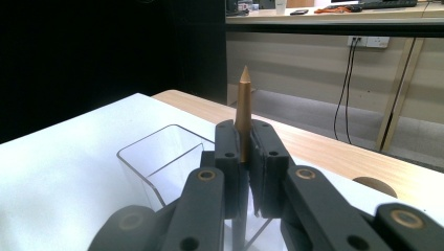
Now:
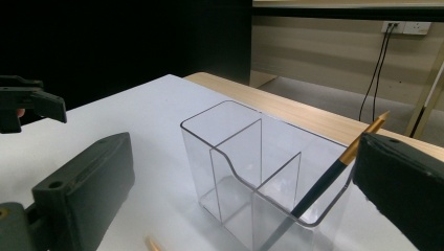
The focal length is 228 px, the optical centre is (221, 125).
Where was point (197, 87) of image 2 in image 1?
[163, 106]
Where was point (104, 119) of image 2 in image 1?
[62, 144]
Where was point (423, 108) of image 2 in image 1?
[391, 115]
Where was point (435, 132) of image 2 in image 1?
[404, 137]
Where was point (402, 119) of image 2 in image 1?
[374, 126]
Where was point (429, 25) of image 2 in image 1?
[389, 39]
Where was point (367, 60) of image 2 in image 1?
[337, 71]
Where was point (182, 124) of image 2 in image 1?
[119, 154]
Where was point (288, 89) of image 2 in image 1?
[267, 101]
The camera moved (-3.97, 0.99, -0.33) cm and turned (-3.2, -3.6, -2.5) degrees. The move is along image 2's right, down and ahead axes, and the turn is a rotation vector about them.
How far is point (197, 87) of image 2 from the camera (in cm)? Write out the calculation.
In image 1: (163, 106)
Lens distortion: small
Without the rotation = (163, 106) rotated by (3.2, 3.6, 2.5) degrees = (179, 91)
Parallax in x = 179 - 197 = -18 px
Pixels from centre = 179 - 221 = -42 px
Depth = (focal length · move right - pixels from centre · move ahead) / parallax = (228 · (-3.97) - (-42) · (-0.33)) / (-18) = (-905.16 - 13.86) / (-18) = -919.02 / (-18) = 51.1 cm
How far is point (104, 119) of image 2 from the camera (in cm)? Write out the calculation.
In image 1: (62, 144)
Lens distortion: small
Without the rotation = (62, 144) rotated by (3.2, 3.6, 2.5) degrees = (82, 124)
Parallax in x = 82 - 104 = -22 px
Pixels from centre = 82 - 221 = -139 px
Depth = (focal length · move right - pixels from centre · move ahead) / parallax = (228 · (-3.97) - (-139) · (-0.33)) / (-22) = (-905.16 - 45.87) / (-22) = -951.03 / (-22) = 43.2 cm
